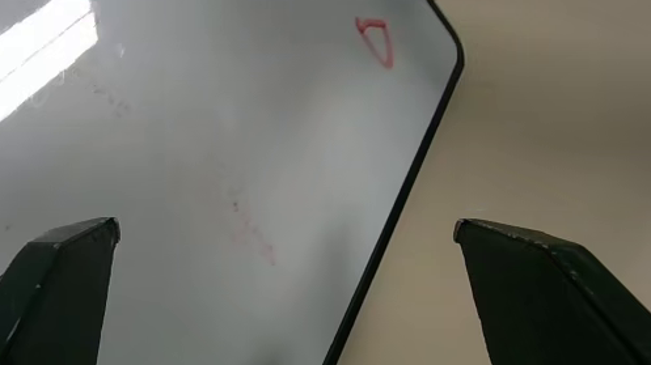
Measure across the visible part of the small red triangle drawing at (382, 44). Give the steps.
Actual size ≈ 2.1 cm
Edge pixels: (367, 19), (393, 63)
Size in pixels = √((393 − 367)² + (63 − 19)²) = 51 px
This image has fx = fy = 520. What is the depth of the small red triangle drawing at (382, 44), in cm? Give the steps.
Depth = focal length × actual size ÷ size in pixels = 520 × 2.1 ÷ 51 = 21.4 cm
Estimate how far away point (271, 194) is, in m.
0.168
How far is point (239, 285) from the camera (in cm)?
15.6
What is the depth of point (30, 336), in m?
0.064
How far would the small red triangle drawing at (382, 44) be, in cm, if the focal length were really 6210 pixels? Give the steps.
Depth = focal length × actual size ÷ size in pixels = 6210 × 2.1 ÷ 51 = 255.7 cm
